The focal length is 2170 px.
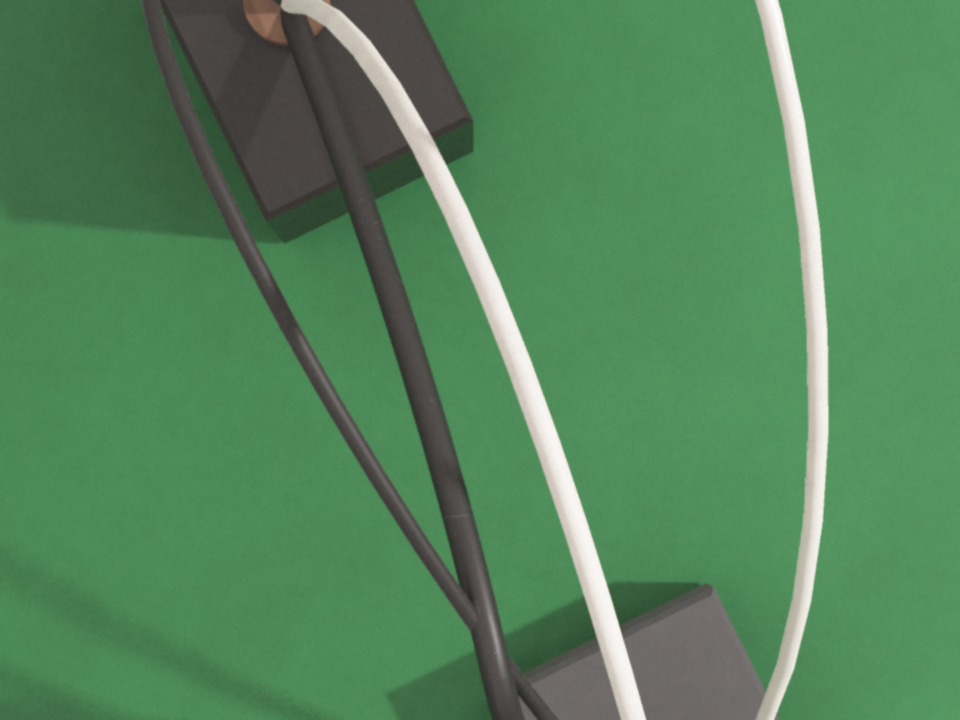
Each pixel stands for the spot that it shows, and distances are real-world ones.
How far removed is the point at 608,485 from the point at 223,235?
6.28 inches

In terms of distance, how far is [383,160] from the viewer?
686 millimetres

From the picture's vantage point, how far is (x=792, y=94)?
48.0 centimetres

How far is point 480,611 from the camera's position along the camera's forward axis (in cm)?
59.2

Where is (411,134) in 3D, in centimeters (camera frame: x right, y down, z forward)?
(-1.7, -5.6, 54.1)

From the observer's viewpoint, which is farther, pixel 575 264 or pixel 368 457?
pixel 575 264

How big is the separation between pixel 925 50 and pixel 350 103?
0.694ft

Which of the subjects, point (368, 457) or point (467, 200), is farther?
point (467, 200)

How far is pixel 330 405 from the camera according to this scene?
0.560 m

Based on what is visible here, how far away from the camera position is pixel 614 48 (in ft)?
2.489

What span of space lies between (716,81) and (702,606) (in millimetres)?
183

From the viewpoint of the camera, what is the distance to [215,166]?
548 millimetres

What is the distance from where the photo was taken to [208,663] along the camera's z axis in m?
0.747

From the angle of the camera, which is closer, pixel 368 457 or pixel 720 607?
pixel 368 457

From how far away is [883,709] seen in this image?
747 millimetres

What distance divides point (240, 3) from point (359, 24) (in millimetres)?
38

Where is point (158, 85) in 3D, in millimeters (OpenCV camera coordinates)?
(-112, -96, 757)

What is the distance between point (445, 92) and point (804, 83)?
144 mm

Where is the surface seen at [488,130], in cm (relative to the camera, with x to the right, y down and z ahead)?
(0.3, -8.0, 75.7)

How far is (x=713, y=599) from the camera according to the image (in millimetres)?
720

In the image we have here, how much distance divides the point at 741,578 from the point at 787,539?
2.1cm
